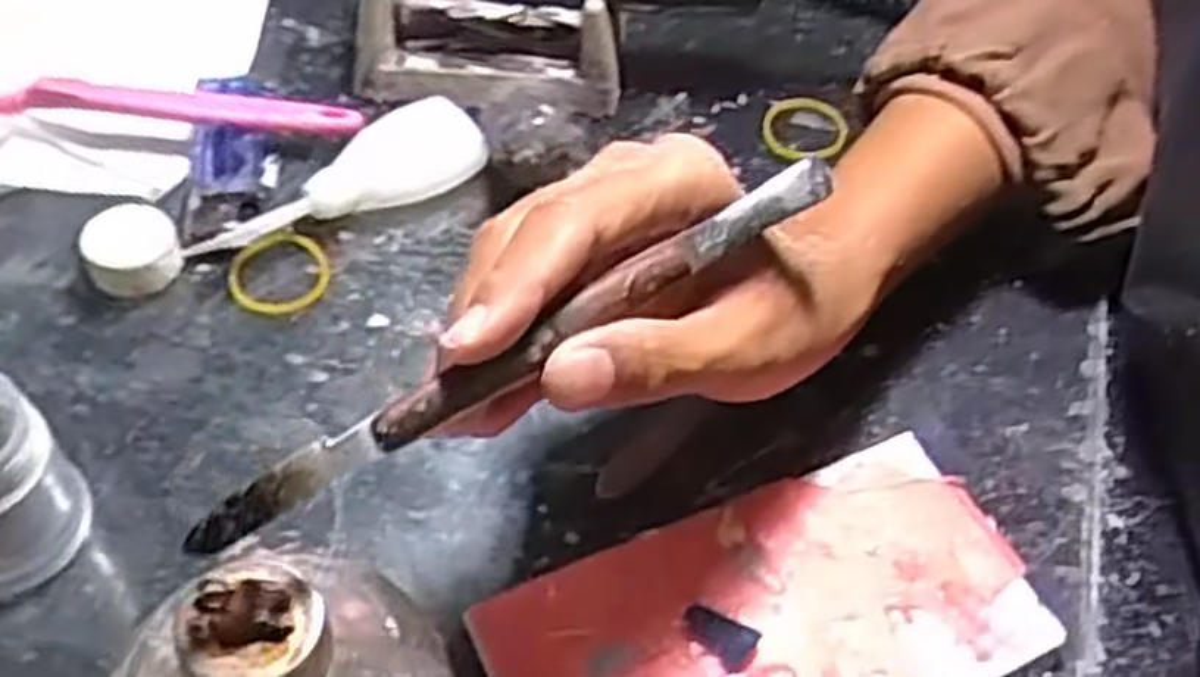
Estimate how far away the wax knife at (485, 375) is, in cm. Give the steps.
Edges: (183, 547), (831, 172)
Real size across the view ≈ 16.3 cm
Size in the image = √((831 - 183)² + (547 - 172)²) = 749 px
Focal length ≈ 1160 px
Depth = focal length × real size / size in the image = 1160 × 16.3 / 749 = 25.2 cm
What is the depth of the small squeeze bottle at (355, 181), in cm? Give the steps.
Edges: (182, 251), (481, 130)
Real size across the view ≈ 11.1 cm
Size in the image = √((481 - 182)² + (251 - 130)²) = 323 px
Depth = focal length × real size / size in the image = 1160 × 11.1 / 323 = 39.9 cm
